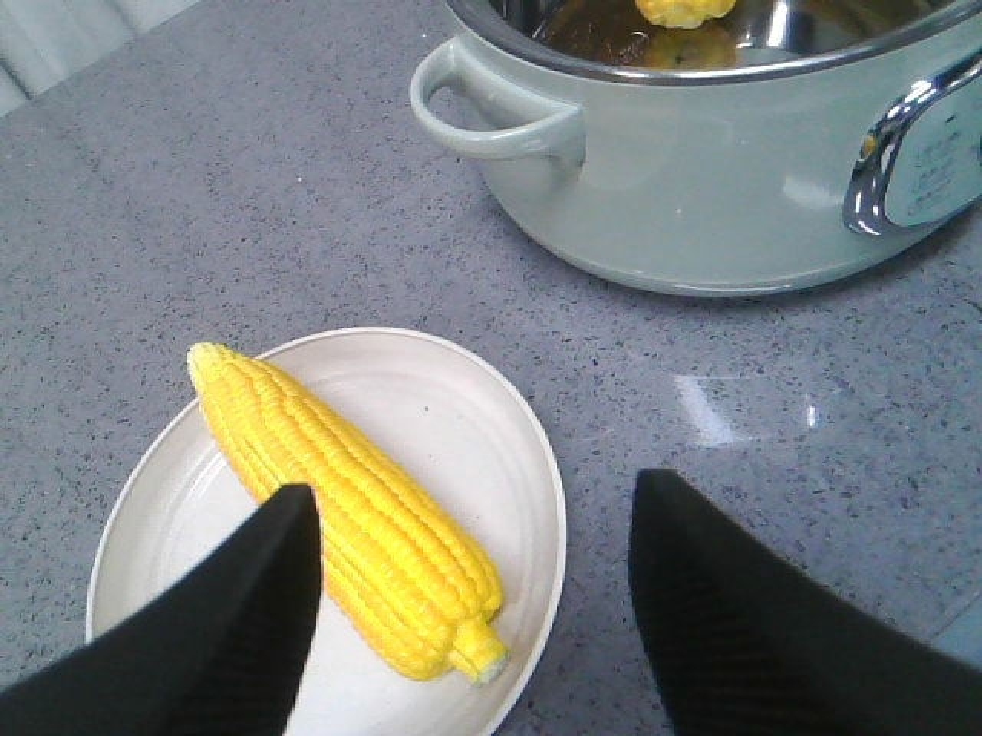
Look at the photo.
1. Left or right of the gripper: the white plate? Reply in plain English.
Left, I think.
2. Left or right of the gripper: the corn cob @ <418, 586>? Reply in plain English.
Left, I think.
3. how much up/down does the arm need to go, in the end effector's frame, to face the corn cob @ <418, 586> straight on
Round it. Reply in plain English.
Move 0.11 m down.
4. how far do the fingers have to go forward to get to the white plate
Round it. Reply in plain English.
Roughly 0.21 m ahead of the tips.
